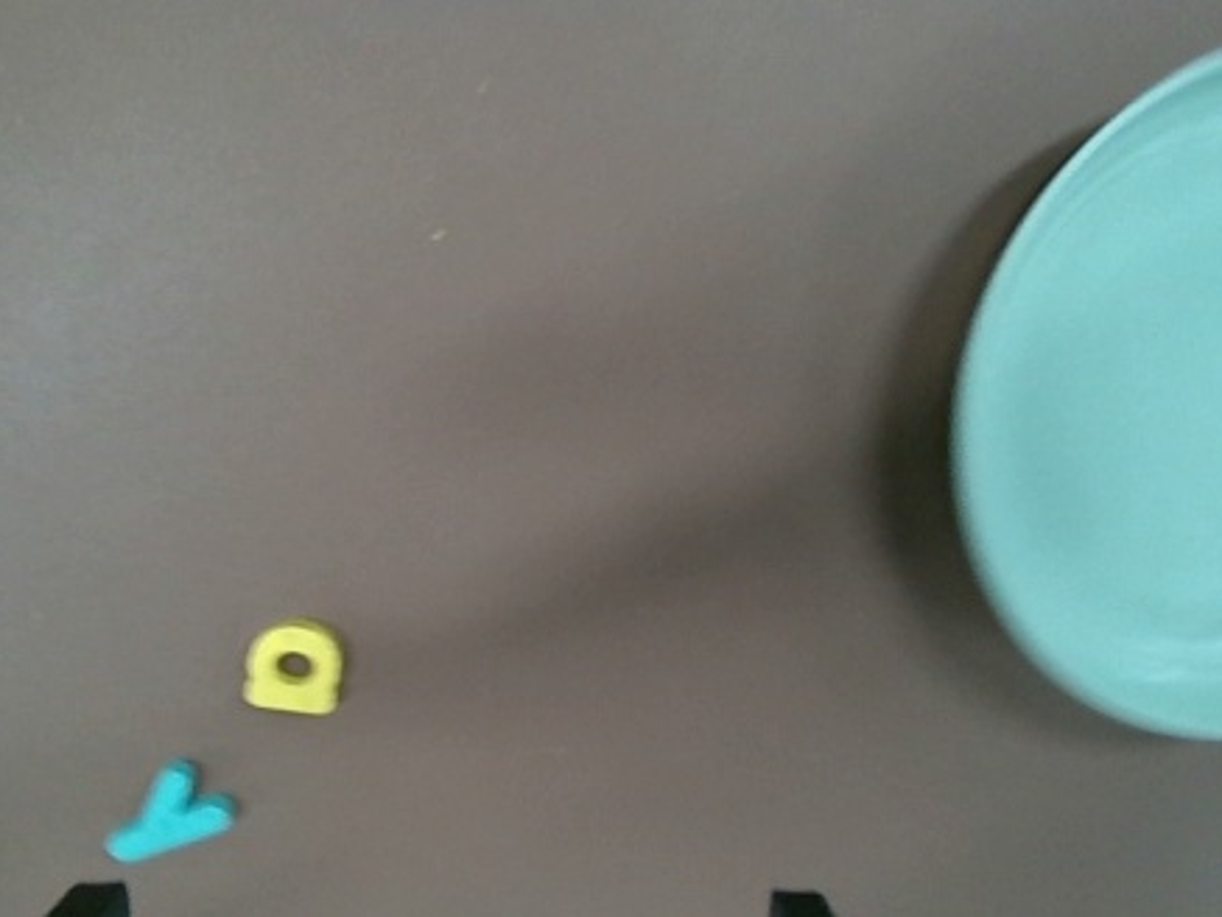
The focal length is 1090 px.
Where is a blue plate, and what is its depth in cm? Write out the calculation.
Pixel: (1184, 412)
Endpoints: (1185, 71), (1185, 733)
Size in the image = 733 - 71 = 662 px
True size ≈ 18.9 cm
Depth = focal length * true size / size in the image = 1090 * 18.9 / 662 = 31.1 cm
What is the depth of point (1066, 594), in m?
0.323
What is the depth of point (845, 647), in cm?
32.8
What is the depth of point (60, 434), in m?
0.292
